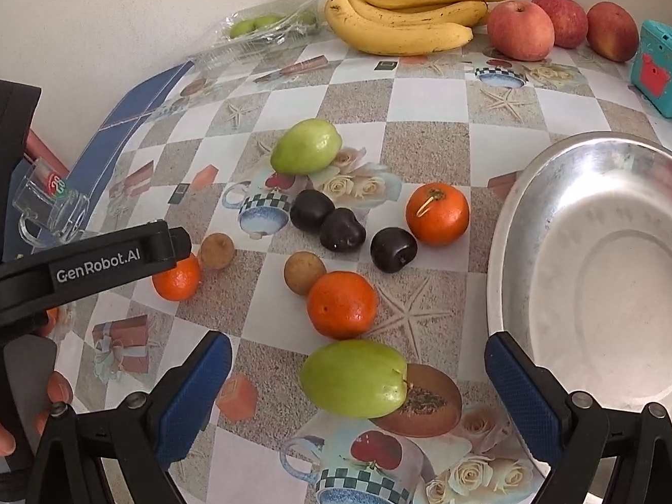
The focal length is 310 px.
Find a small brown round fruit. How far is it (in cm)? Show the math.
Position in the image: (305, 267)
Opposite edges: (288, 287), (315, 255)
Apparent size = √((315 − 288)² + (287 − 255)²) = 42 px
Real size ≈ 2.4 cm
Depth = focal length × real size / apparent size = 310 × 2.4 / 42 = 17.7 cm
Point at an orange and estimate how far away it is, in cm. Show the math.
Position in the image: (341, 304)
Opposite edges: (306, 305), (377, 305)
Apparent size = 377 − 306 = 71 px
Real size ≈ 3.7 cm
Depth = focal length × real size / apparent size = 310 × 3.7 / 71 = 16.2 cm
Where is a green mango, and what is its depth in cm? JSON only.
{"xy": [350, 377], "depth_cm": 13.0}
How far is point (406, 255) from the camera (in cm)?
17.3
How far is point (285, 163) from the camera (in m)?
0.216
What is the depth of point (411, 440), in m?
0.138
